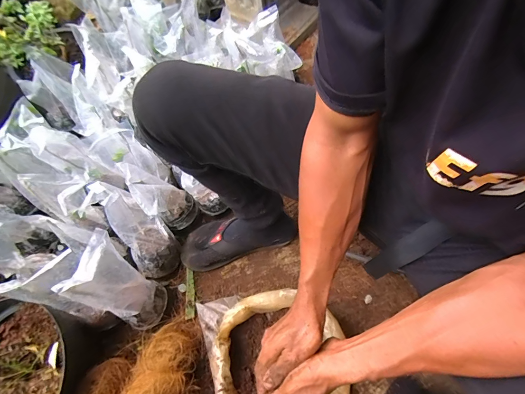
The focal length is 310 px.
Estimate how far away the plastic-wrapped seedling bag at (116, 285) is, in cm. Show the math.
Opposite edges: (79, 260), (160, 320)
True size: about 18.2 cm
Size in pixels = sqrt((160 - 79)^2 + (320 - 260)^2) = 101 px
Depth = focal length * true size / size in pixels = 310 * 18.2 / 101 = 55.9 cm
